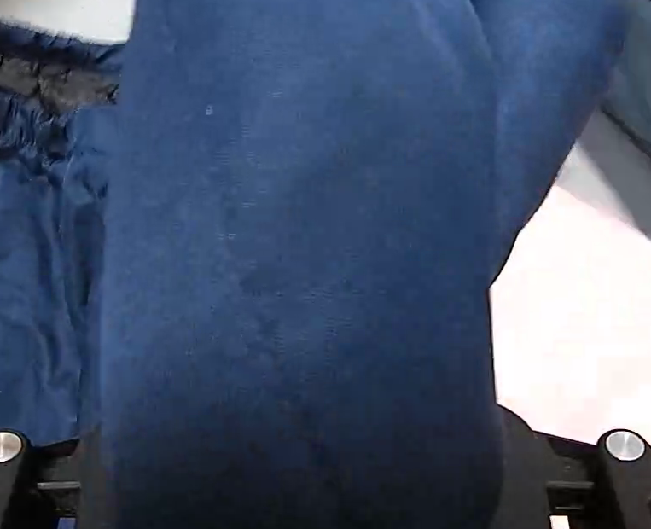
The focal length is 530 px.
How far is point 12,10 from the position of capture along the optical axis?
1228 millimetres

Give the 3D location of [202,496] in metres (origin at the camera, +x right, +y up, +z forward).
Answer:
(-0.012, -0.025, 0.051)

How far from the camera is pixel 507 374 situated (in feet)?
1.515

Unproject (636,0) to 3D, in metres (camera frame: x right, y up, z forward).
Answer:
(0.703, 0.551, 0.907)

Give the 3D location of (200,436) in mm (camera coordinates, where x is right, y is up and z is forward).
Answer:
(-13, -18, 52)

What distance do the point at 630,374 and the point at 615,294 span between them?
87mm

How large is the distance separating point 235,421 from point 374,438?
14mm

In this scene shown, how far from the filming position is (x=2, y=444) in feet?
0.228

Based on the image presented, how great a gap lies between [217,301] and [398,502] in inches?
1.16

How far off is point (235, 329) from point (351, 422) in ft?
0.050

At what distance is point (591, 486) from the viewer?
0.236ft

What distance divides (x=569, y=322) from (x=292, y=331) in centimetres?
48.1

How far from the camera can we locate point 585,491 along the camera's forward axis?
72 mm

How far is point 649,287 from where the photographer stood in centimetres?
45.4

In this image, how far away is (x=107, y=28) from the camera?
1.376m

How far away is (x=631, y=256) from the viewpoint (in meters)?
0.480

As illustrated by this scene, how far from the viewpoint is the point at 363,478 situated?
52 mm
